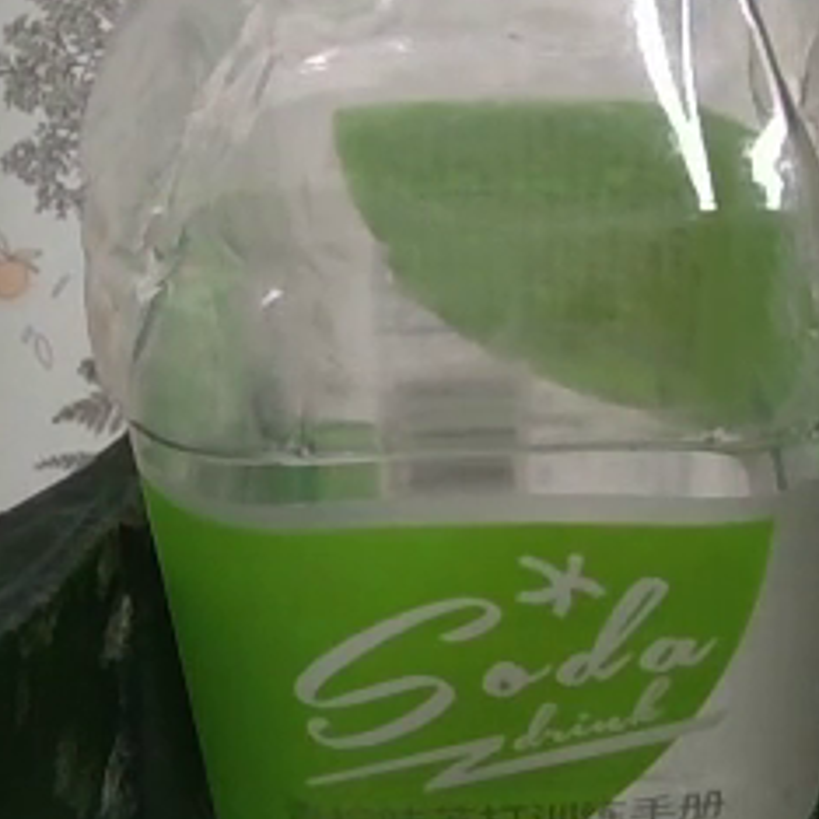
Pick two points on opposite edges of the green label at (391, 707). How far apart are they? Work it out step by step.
Physical size ≈ 3.7 cm
Opposite edges: (194, 701), (715, 719)
Apparent size = √((715 − 194)² + (719 − 701)²) = 521 px
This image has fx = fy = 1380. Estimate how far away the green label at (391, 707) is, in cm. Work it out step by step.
Depth = focal length × physical size / apparent size = 1380 × 3.7 / 521 = 9.8 cm
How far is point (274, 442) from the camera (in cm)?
8.5
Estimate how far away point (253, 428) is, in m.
0.085
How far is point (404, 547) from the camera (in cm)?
8.5
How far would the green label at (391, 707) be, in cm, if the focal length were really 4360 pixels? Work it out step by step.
Depth = focal length × physical size / apparent size = 4360 × 3.7 / 521 = 31.0 cm
